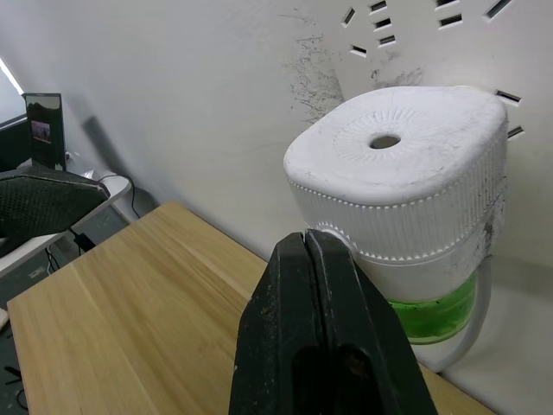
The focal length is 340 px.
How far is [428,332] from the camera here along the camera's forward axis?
10.0cm

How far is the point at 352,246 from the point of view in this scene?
9.0 centimetres

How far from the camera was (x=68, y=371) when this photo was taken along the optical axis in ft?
1.249

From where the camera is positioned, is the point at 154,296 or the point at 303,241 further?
the point at 154,296

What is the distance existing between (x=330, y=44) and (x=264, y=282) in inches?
5.28

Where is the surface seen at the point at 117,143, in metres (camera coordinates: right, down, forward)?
(-0.359, -0.138, 0.755)

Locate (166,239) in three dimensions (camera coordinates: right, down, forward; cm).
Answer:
(-17.7, 5.6, 54.2)

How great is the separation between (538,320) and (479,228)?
0.133 meters

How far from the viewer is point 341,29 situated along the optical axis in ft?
0.490

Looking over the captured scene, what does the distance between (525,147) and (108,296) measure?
19.61 inches

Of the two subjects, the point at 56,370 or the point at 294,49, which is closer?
the point at 294,49

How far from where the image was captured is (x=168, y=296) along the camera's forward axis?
43.5 centimetres

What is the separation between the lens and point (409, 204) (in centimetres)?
7.5

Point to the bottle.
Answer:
(435, 316)

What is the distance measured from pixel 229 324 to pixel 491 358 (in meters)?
0.252

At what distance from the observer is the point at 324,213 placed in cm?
9.1

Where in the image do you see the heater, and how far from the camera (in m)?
[406, 173], 0.078 m

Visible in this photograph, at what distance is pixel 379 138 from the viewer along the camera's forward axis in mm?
96

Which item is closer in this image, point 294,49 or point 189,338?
point 294,49
